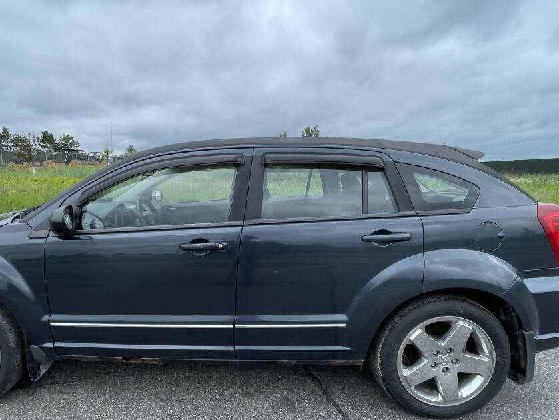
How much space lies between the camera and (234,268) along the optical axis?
2.21 meters

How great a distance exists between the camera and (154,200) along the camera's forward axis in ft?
8.62

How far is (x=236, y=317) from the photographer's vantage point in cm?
224

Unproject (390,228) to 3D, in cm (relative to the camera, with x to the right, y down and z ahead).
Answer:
(63, 11, 233)

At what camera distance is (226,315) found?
2.25 metres

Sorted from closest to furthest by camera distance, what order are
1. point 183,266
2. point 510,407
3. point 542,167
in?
point 183,266, point 510,407, point 542,167

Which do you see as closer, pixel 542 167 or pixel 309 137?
pixel 309 137

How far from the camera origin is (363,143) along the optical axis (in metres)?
2.64

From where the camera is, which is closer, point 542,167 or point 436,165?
point 436,165

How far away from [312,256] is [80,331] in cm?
150

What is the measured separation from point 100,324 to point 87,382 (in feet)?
2.23

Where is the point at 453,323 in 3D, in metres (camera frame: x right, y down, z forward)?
(1.00, 0.67, 2.38)

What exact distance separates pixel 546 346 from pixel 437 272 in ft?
2.84

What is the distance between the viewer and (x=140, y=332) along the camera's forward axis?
221 centimetres

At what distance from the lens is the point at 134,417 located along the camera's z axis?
7.09 ft

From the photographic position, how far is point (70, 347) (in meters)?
2.18

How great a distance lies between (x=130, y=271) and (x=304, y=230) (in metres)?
1.08

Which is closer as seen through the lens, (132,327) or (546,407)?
(132,327)

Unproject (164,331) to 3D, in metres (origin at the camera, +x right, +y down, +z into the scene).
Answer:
(-0.71, 0.75, 2.21)

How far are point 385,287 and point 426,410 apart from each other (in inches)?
32.3

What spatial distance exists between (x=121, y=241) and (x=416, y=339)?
6.13 ft

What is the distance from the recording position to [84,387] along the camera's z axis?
7.98ft

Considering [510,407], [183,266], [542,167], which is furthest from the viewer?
[542,167]
